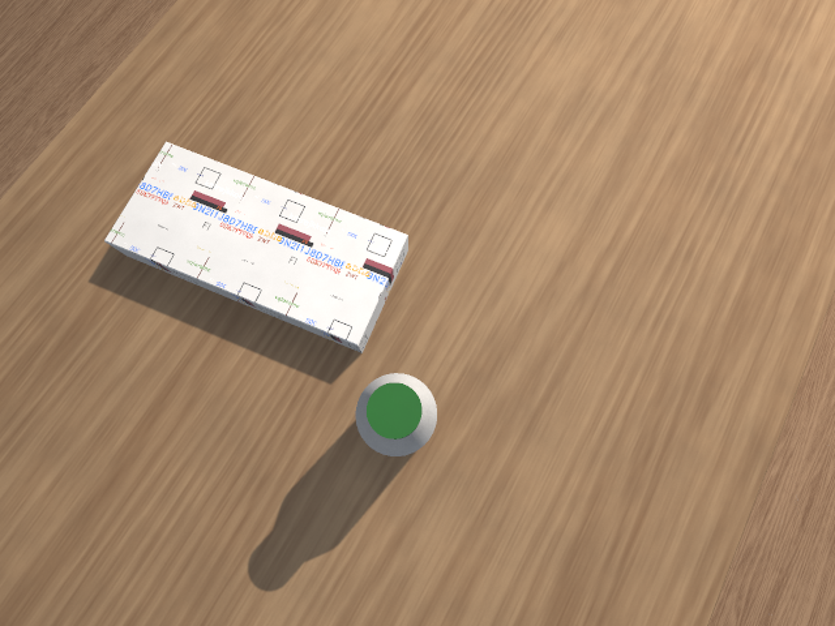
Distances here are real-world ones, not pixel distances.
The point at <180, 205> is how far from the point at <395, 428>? roughly 25.9cm
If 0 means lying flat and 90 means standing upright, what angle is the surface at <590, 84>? roughly 0°
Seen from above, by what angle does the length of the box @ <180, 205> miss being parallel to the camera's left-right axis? roughly 22°
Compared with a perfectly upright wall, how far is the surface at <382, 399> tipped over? roughly 90°
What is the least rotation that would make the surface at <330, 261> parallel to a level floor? roughly 0°
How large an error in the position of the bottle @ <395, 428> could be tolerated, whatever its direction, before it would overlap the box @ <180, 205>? roughly 3.5cm
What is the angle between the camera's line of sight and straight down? roughly 15°
